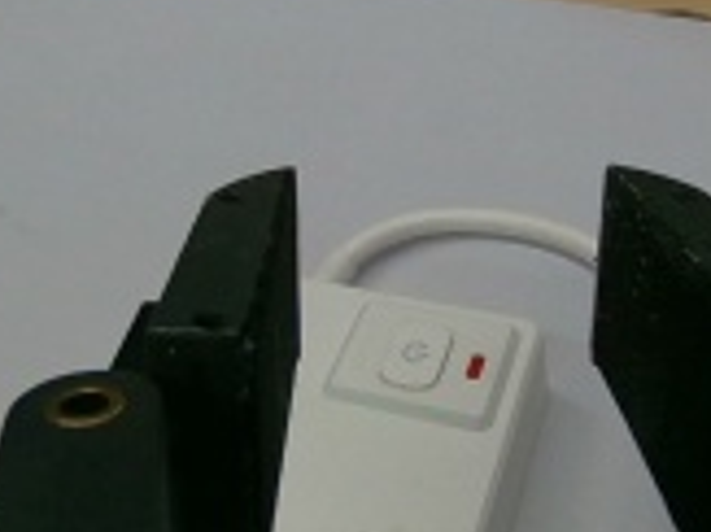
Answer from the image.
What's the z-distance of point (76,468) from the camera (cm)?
Maybe 6.6 cm.

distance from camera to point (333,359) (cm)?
21.9 cm or so.

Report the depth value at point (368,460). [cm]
That's 20.0 cm.

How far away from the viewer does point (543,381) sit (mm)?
Roughly 224 mm.

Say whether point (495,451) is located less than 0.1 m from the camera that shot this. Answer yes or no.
no

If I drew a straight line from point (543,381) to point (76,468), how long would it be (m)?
approx 0.170 m

